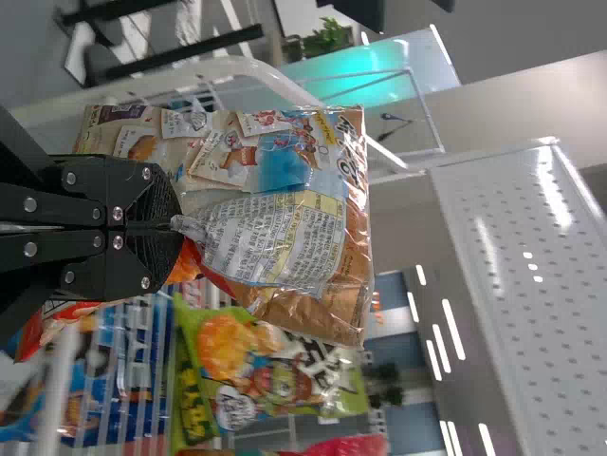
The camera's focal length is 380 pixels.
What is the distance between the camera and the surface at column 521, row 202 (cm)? approximately 49.1 cm
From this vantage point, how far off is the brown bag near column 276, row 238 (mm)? approximately 150 mm
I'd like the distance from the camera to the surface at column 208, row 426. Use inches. approximately 14.4 in
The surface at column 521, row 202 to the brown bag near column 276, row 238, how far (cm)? approximately 45.2 cm
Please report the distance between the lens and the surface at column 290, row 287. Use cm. approximately 15.0 cm
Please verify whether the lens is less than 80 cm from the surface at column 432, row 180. yes
